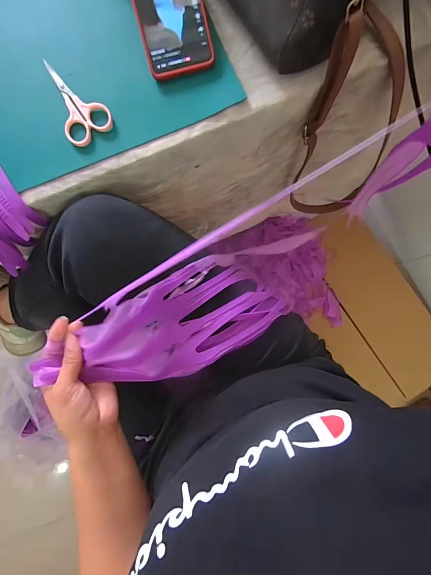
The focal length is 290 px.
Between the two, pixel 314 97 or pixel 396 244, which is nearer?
pixel 314 97

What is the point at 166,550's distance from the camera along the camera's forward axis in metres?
0.219

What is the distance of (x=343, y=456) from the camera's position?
0.210 meters

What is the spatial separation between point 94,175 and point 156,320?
18.7cm

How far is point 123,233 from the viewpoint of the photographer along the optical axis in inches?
13.67

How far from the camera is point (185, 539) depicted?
220 millimetres

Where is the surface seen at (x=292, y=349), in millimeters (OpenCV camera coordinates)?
(110, 89, 423)

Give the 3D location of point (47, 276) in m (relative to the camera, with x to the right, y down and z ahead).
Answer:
(-0.219, -0.015, 0.384)

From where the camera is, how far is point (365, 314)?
891 millimetres

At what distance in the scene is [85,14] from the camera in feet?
1.217

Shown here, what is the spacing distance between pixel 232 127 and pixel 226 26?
12.8 centimetres

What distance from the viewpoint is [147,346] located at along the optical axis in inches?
13.88

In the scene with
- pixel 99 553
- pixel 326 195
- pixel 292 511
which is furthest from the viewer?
pixel 326 195

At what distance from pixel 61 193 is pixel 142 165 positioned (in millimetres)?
104

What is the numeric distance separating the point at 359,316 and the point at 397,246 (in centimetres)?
23.1

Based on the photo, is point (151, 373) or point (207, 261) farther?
point (207, 261)

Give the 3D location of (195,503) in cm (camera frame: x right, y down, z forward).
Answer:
(-1.6, 17.2, 23.5)

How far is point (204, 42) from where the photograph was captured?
0.345m

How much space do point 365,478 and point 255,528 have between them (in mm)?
82

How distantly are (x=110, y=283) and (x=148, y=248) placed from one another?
6.5cm

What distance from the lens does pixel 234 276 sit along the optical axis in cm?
41.4

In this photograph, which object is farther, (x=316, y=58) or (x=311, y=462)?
(x=316, y=58)

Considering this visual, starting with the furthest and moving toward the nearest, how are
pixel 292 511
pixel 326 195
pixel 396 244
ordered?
pixel 396 244 > pixel 326 195 > pixel 292 511
